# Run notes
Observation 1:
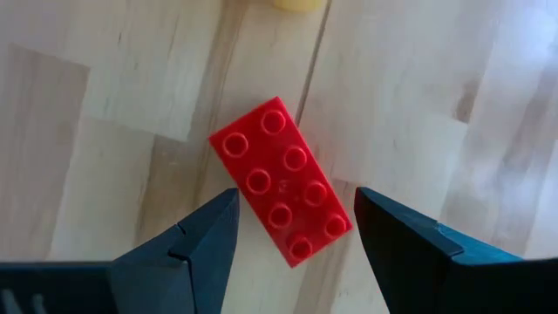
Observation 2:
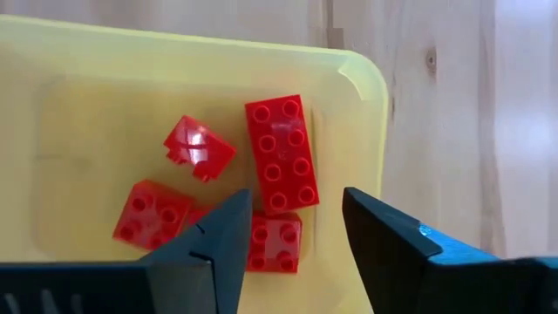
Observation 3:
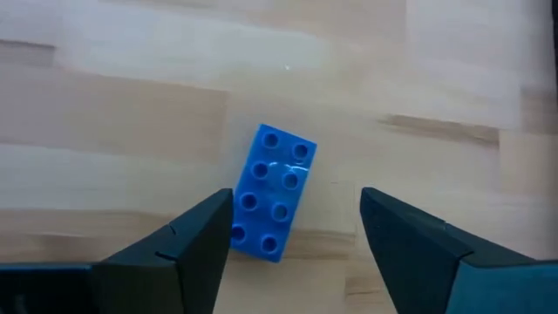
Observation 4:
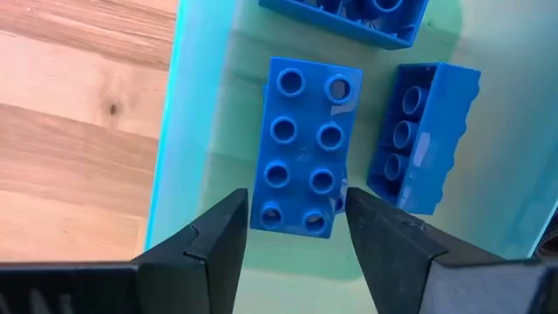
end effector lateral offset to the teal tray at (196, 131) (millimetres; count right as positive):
-49
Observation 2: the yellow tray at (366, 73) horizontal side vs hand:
right
